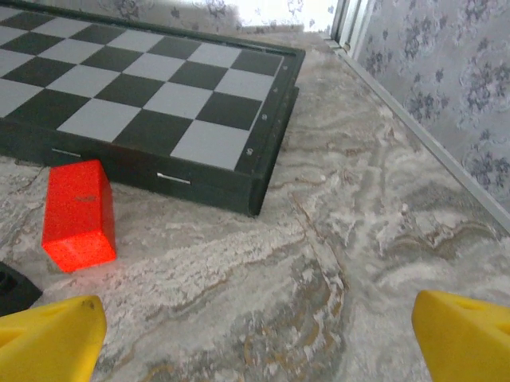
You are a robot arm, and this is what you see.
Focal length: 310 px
[request] Who's closer to the camera, the black-and-white checkerboard or the red block?
[reply] the red block
[request] The red block — real length, in mm? A rough figure will do. Spell it out.
[reply] sixty-five millimetres
